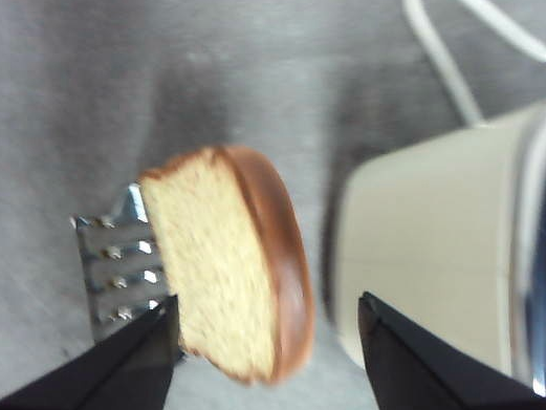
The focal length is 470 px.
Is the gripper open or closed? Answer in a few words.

It is open

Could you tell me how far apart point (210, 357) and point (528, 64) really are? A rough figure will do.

About 0.36 m

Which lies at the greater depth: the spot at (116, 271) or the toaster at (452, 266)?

The spot at (116, 271)

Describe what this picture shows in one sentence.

A wrist camera looks down past two black gripper fingers at a slice of bread resting by a slotted metal utensil on a grey surface, with a cream-coloured appliance and a white cord to the right.

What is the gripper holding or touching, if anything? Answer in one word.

Nothing

